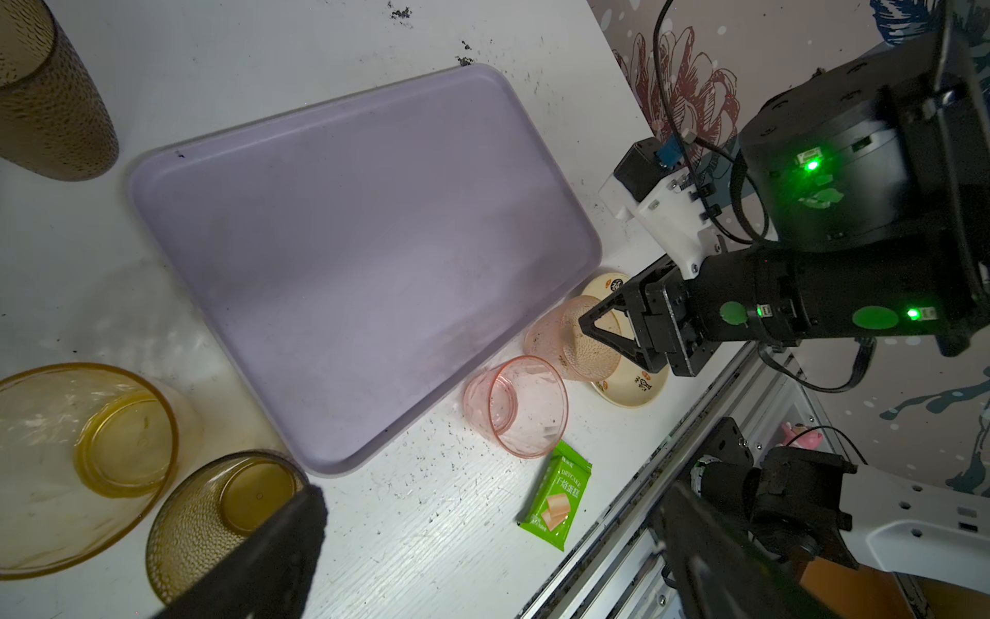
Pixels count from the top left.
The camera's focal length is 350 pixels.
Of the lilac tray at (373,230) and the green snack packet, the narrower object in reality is the green snack packet.
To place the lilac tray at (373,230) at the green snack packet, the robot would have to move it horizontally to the right in the image.
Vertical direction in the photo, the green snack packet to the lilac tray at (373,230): up.
